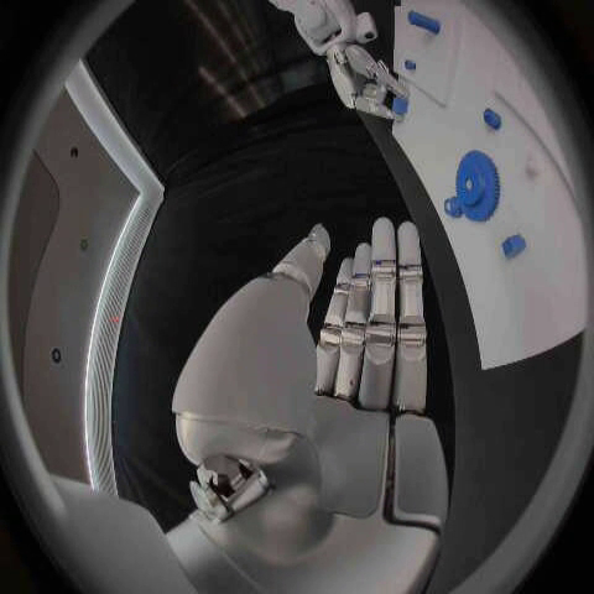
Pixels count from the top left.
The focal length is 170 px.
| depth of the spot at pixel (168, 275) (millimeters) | 813 |
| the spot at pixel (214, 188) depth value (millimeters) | 1022 |
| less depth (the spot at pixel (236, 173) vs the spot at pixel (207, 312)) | spot at pixel (207, 312) |
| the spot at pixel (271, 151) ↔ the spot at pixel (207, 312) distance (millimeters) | 994 |
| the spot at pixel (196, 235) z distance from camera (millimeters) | 880 |
